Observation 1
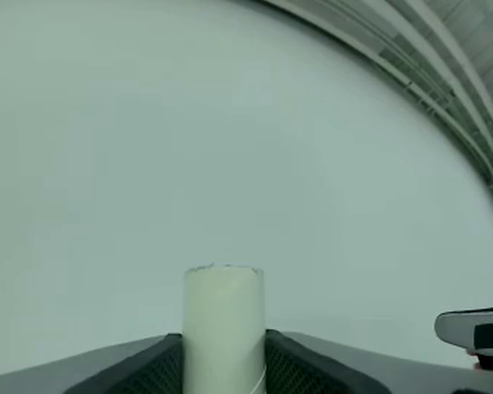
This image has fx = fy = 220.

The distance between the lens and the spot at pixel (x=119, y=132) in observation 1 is 27.9 centimetres.
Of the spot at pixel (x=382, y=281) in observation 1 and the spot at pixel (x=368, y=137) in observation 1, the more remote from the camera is the spot at pixel (x=368, y=137) in observation 1.
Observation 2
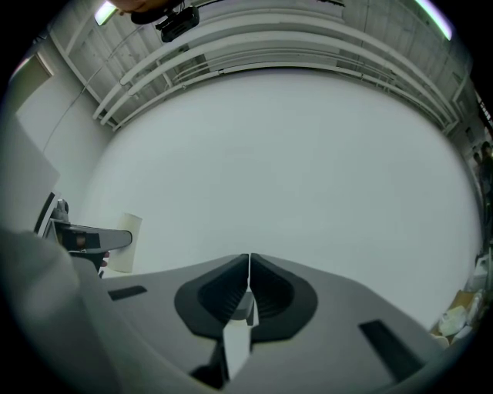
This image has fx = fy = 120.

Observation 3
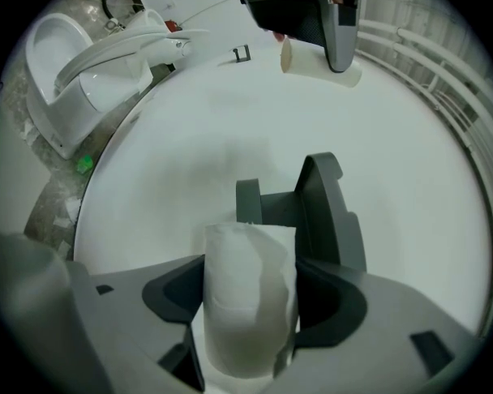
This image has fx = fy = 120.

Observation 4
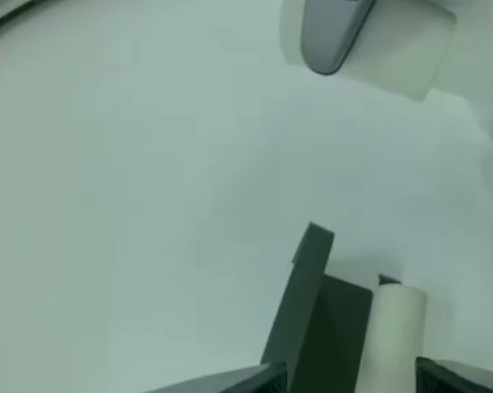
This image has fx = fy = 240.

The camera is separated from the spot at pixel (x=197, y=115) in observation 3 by 31.2 centimetres.
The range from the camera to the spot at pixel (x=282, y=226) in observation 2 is 23.8 centimetres.
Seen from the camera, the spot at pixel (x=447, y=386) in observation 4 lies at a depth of 5.1 centimetres.
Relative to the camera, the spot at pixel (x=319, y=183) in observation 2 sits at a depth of 25.5 centimetres.
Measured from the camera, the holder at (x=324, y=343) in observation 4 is 17.4 centimetres away.
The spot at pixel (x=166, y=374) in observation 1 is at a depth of 7.7 centimetres.
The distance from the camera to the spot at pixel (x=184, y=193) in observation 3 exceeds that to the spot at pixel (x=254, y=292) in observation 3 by 16.2 centimetres.
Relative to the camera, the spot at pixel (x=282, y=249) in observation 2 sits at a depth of 22.2 centimetres.
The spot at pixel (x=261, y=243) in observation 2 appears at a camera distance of 23.4 centimetres.
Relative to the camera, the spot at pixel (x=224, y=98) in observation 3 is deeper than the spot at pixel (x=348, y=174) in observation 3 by 15.9 centimetres.
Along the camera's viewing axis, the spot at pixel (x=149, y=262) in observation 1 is 21.9 centimetres out.
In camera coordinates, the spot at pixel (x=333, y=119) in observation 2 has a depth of 33.1 centimetres.
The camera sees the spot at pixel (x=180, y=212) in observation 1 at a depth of 26.2 centimetres.
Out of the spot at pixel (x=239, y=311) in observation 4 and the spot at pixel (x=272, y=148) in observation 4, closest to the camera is the spot at pixel (x=239, y=311) in observation 4.
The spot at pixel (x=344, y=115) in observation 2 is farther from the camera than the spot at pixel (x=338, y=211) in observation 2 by 11.2 centimetres.
